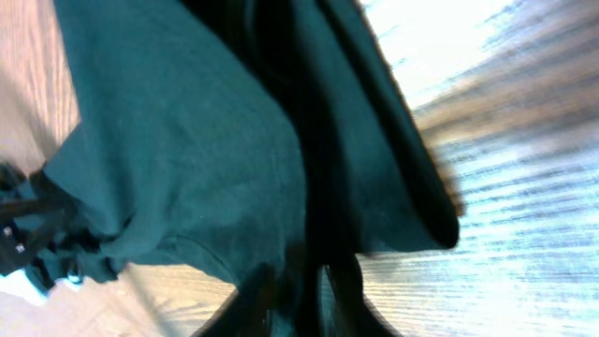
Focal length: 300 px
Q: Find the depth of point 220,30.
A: It's about 11.1 centimetres away.
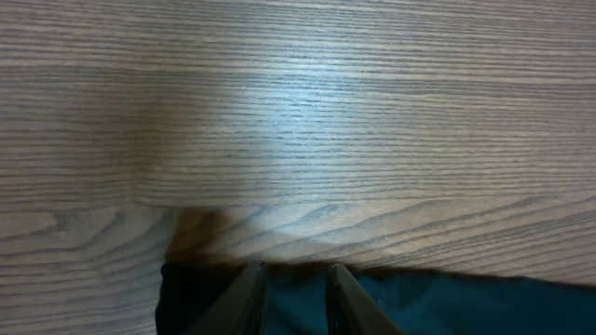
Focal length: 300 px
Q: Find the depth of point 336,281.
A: It's about 7.9 centimetres away.
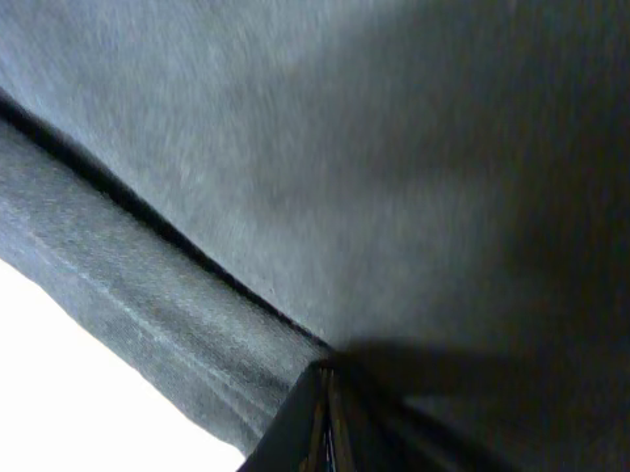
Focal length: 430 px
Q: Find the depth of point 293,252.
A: It's about 8.6 centimetres away.
